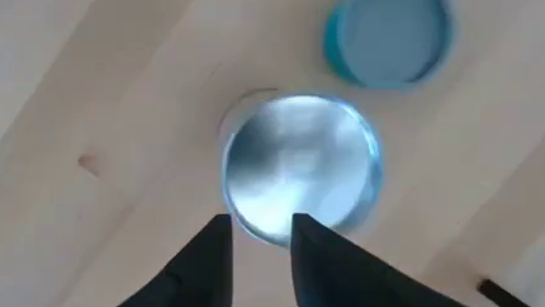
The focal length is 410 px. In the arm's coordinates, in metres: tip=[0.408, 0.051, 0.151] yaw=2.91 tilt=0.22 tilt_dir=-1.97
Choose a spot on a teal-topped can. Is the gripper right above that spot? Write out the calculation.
Teal-topped can: at (389, 27)
Spot straight below the gripper: (235, 189)
Error right in the picture ≈ 0.091 m
Error up in the picture ≈ 0.079 m
Picture right, in the arm's axes = (cos(yaw), sin(yaw)) = (cos(2.91), sin(2.91)) = (-0.973, 0.230)
Picture up, in the arm's axes = (-sin(yaw), cos(yaw)) = (-0.230, -0.973)
Move = error right × picture right + error up × picture up = 0.091 × (-0.973, 0.230) + 0.079 × (-0.230, -0.973) = (-0.107, -0.056) m
Goal = tip + move = (0.408, 0.051) + (-0.107, -0.056) = (0.301, -0.005) m
Length of the move = √((-0.107)² + (-0.056)²) = 0.121 m
Lined up (within 0.02 m)? 0.121 ≥ 0.02, so no
